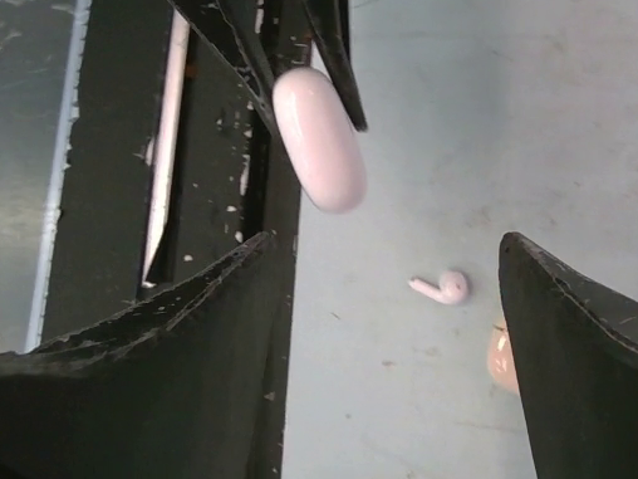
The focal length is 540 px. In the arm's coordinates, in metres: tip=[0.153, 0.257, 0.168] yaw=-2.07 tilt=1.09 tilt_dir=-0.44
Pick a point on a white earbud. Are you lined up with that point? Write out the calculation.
White earbud: pixel (448, 293)
Going straight down, the gripper lands at: (420, 269)
Error right in the image ≈ 0.016 m
Error up in the image ≈ -0.013 m
Image right, in the arm's axes = (cos(yaw), sin(yaw)) = (cos(-2.07), sin(-2.07)) = (-0.479, -0.878)
Image up, in the arm's axes = (-sin(yaw), cos(yaw)) = (0.878, -0.479)
Move = error right × image right + error up × image up = 0.016 × (-0.479, -0.878) + (-0.013) × (0.878, -0.479) = (-0.019, -0.008) m
New position = tip + move = (0.153, 0.257) + (-0.019, -0.008) = (0.134, 0.249) m
Distance to move = √((-0.019)² + (-0.008)²) = 0.021 m
Lined up (within 0.02 m)? 0.021 ≥ 0.02, so no
